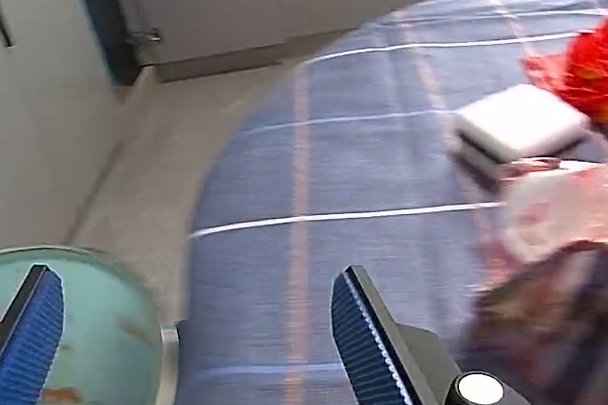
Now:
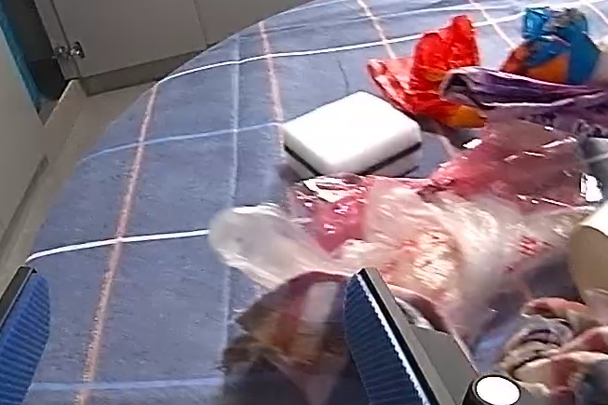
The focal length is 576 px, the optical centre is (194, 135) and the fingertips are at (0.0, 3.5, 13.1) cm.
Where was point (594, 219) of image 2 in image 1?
out of view
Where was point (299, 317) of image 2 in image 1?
[550, 287]
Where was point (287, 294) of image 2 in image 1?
[551, 263]
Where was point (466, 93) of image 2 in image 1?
out of view
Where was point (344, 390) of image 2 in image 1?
[580, 360]
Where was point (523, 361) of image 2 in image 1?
out of view
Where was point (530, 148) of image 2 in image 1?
out of view
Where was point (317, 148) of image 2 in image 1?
[499, 135]
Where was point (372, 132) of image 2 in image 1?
[547, 123]
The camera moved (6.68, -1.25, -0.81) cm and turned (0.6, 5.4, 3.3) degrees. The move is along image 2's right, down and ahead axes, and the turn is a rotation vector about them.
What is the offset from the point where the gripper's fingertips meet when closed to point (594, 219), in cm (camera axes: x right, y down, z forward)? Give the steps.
In image 1: out of view, so can't triangulate
Depth by eye ≈ 15.9 cm
Right of the camera ≈ 13.6 cm
Down from the camera ≈ 2.8 cm
Offset = (right, down, depth) − fingertips = (13.6, 2.8, 15.9) − (0.0, 3.5, 13.1) = (13.6, -0.7, 2.8) cm
Between the fingers? no
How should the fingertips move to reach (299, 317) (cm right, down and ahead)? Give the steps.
In image 1: (550, 287)
Lens distortion: too large to triangulate
Depth by eye ≈ 16.4 cm
Right of the camera ≈ 3.1 cm
Down from the camera ≈ 5.4 cm
Offset = (right, down, depth) − fingertips = (3.1, 5.4, 16.4) − (0.0, 3.5, 13.1) = (3.1, 1.9, 3.3) cm
Between the fingers? no
